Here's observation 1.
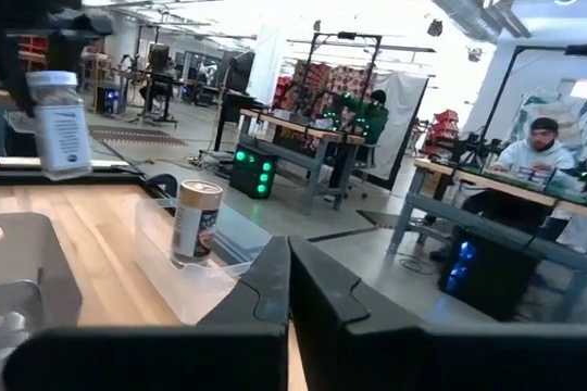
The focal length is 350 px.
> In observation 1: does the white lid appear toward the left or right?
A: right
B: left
B
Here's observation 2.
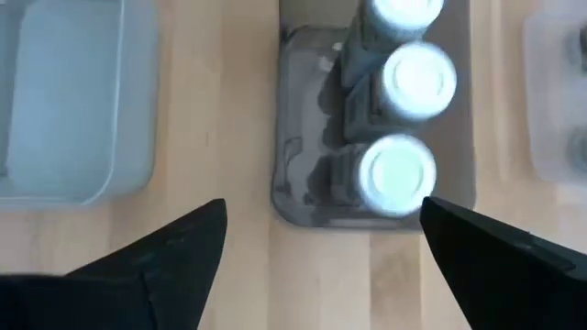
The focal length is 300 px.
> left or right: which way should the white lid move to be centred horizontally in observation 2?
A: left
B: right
A
